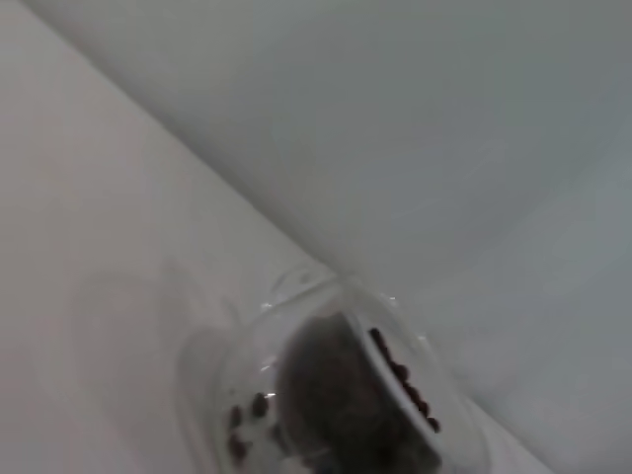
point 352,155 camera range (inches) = 18.4
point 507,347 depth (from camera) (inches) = 25.9
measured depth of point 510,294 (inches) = 24.0
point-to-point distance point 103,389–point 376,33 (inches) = 11.9
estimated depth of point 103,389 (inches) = 7.9
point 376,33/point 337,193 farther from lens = point 337,193
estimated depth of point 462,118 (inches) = 18.5
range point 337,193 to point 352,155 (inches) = 1.4
